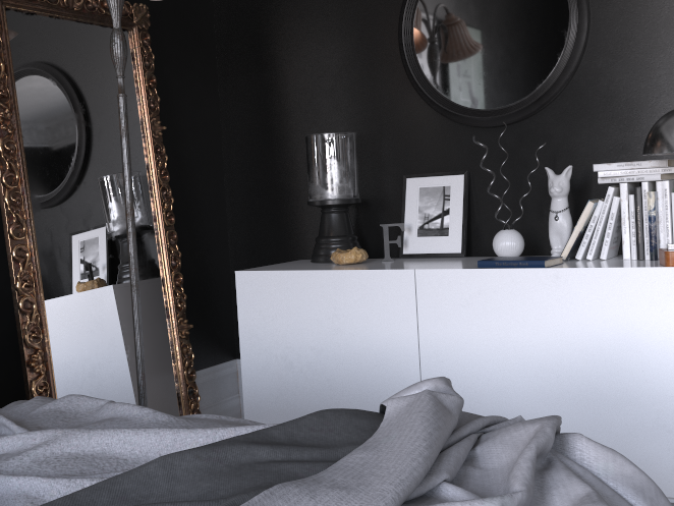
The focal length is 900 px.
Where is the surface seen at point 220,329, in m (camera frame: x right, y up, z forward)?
(-0.64, -0.42, 4.95)

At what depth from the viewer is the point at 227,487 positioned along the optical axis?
62.9 inches

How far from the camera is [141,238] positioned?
4253 millimetres

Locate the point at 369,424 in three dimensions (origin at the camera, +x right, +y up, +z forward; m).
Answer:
(0.07, -0.38, 2.00)

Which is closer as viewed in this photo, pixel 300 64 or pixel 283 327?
pixel 283 327

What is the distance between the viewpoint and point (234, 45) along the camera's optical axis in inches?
192

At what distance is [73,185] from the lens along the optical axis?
3.93 meters

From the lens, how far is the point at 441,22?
4230 mm

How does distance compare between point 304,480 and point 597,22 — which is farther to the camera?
point 597,22

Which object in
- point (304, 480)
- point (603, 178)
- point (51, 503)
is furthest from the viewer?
point (603, 178)

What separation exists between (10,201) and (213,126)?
4.96 feet

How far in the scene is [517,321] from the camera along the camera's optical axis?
351cm

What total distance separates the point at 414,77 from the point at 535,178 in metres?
0.75

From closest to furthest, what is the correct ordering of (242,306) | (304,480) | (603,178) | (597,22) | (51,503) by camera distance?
1. (51,503)
2. (304,480)
3. (603,178)
4. (597,22)
5. (242,306)

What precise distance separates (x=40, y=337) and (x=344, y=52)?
203cm

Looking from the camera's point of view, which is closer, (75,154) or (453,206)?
(75,154)

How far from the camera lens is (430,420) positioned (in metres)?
1.78

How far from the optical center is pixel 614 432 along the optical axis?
11.0ft

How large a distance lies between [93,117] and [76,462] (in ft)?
8.21

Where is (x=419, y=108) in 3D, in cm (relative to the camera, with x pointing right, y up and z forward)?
(40, 70, 436)

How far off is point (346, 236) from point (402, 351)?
802 mm

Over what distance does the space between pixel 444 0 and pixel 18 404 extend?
2.71 m

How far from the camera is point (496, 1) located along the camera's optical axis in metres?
4.08
